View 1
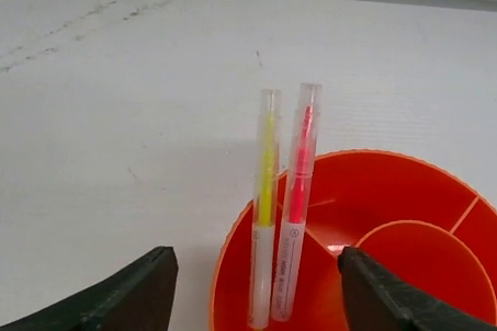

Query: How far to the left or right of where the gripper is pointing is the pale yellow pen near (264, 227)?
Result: Roughly 2 mm to the right.
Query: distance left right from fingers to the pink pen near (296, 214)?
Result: Probably 14 mm to the right.
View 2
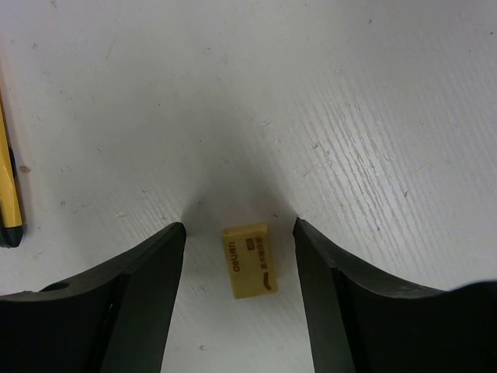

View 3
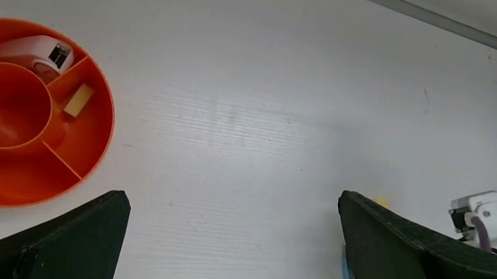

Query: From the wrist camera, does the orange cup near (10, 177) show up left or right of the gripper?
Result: Left, judging by the image.
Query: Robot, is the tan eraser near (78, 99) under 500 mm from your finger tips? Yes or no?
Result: Yes
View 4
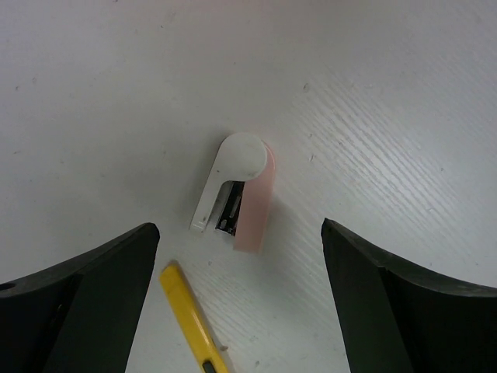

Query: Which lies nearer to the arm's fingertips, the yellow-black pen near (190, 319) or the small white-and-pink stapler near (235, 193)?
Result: Go with the small white-and-pink stapler.
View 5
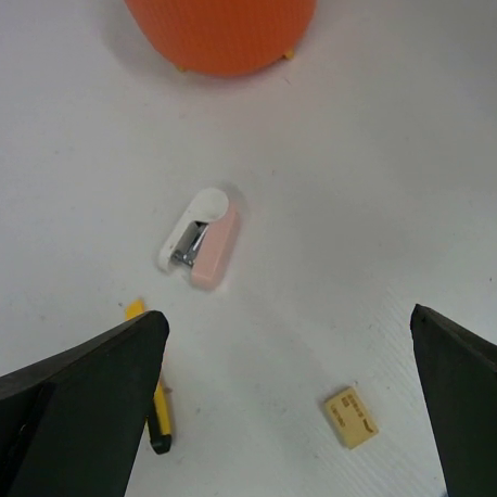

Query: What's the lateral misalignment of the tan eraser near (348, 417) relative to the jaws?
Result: For the tan eraser near (348, 417): 34 mm to the right.
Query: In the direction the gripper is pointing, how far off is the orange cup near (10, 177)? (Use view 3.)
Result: 97 mm from the fingertips.
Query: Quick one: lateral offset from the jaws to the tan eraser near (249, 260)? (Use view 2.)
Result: My estimate is 5 mm to the right.
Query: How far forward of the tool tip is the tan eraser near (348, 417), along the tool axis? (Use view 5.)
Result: Around 17 mm to go.
